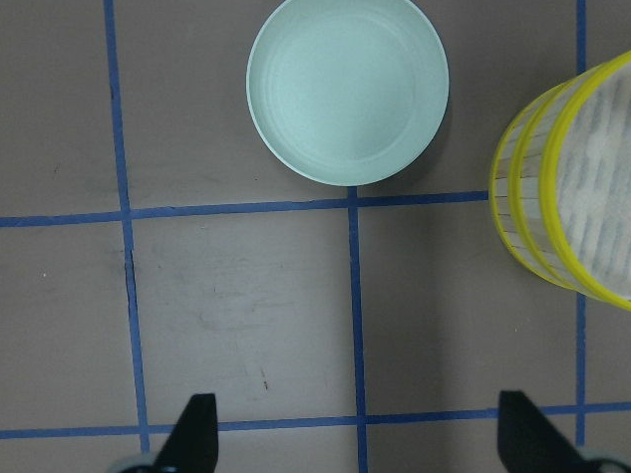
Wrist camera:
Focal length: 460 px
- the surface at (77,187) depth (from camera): 489 millimetres
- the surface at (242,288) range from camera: 496 millimetres
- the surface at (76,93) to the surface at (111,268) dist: 186 millimetres
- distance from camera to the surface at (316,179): 458 millimetres
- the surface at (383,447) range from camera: 510 millimetres
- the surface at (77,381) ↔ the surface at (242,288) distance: 211 millimetres
